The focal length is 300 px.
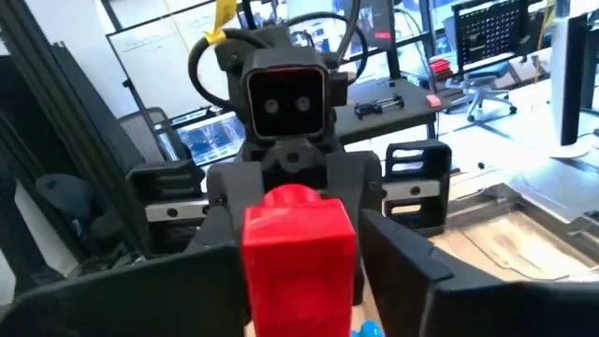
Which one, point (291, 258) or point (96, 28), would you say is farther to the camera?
point (96, 28)

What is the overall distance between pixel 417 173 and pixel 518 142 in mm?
2901

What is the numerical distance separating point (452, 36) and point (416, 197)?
220.9cm

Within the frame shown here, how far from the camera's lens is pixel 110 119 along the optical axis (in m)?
2.453

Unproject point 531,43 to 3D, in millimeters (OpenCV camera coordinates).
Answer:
(1489, -831, 1991)

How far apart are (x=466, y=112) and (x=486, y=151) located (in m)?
0.946

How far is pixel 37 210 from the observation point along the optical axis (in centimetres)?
232.3

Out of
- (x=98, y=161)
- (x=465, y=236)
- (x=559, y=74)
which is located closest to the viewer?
(x=98, y=161)

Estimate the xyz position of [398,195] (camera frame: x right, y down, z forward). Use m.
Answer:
(0.054, 0.015, 0.178)

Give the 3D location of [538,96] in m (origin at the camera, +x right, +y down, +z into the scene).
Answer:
(2.318, -0.720, 3.001)

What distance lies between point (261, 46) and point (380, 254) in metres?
0.171

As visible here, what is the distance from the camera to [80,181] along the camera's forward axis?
185.3cm

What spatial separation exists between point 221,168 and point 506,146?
294.2 centimetres

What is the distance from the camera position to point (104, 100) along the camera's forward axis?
2.873 meters

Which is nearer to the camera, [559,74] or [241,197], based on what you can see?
[241,197]

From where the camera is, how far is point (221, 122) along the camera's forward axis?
320.1 cm

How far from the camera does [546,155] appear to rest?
2241mm

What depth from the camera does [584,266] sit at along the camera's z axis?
18.68 inches

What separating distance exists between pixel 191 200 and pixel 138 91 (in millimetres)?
3257

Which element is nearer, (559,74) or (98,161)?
(98,161)

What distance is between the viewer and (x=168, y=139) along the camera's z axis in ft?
8.595

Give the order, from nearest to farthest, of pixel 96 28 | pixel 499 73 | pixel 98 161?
pixel 98 161 → pixel 96 28 → pixel 499 73

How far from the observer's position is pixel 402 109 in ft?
3.169
